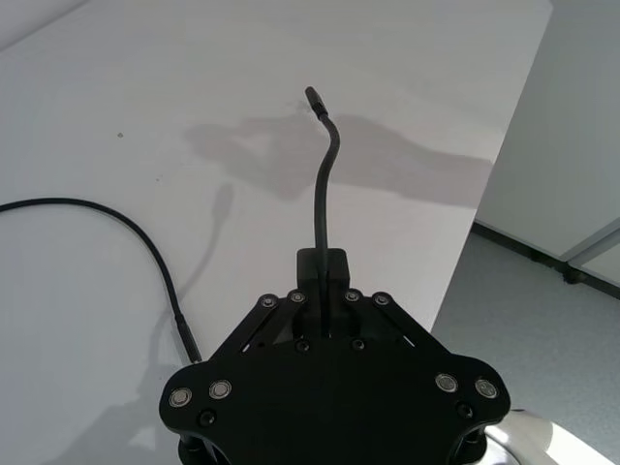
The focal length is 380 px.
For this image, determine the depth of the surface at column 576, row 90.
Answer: 83.3 centimetres
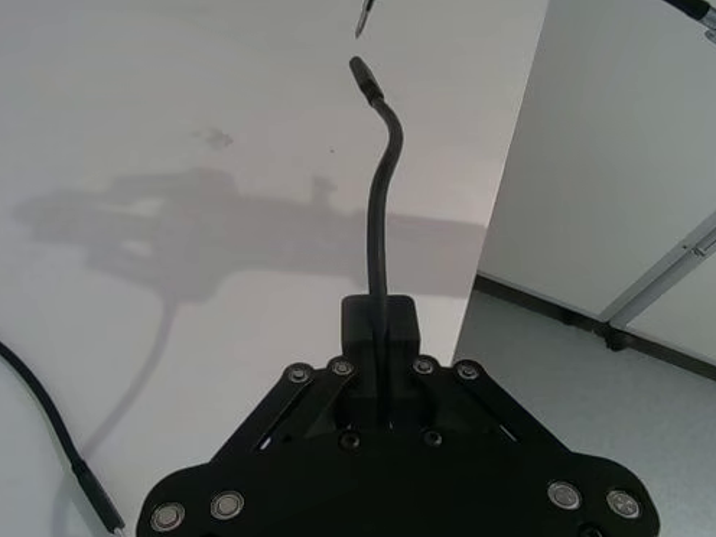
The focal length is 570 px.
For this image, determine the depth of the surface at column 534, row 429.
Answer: 12.9 centimetres
